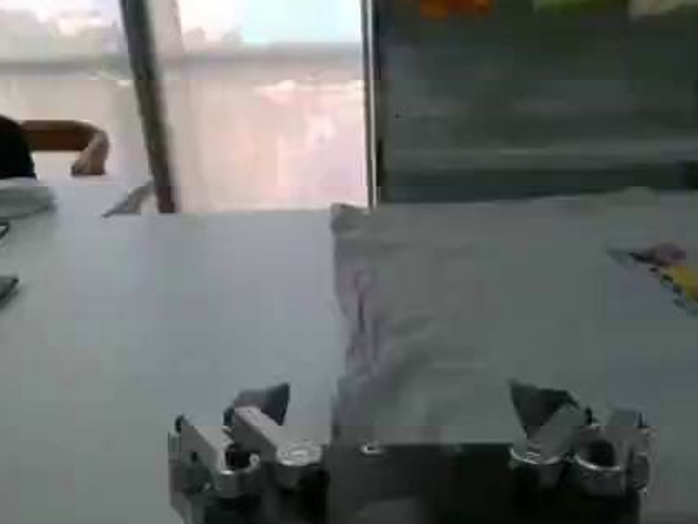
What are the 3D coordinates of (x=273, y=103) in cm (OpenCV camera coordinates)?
(-23.4, -49.2, 171.5)

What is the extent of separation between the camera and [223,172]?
5.949ft

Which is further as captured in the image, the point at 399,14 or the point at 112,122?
the point at 112,122

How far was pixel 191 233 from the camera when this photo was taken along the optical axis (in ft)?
1.979

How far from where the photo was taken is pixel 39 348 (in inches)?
15.75

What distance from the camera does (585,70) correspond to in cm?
144.5

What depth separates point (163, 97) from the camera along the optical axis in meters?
1.731

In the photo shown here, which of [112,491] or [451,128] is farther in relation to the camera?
[451,128]

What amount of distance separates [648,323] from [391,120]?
1181 millimetres

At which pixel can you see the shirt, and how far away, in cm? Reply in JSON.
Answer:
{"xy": [584, 330], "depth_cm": 38.3}

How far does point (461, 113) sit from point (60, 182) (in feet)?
3.392

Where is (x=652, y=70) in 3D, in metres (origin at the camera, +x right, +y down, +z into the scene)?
(0.821, -0.517, 1.442)

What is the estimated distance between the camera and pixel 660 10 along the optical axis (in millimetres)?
1043

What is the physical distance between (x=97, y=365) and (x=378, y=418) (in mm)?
198

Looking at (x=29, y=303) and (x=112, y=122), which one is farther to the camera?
(x=112, y=122)

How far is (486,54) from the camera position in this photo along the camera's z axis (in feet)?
4.697

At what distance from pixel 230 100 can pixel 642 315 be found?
154.7cm

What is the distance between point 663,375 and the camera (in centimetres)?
33.0
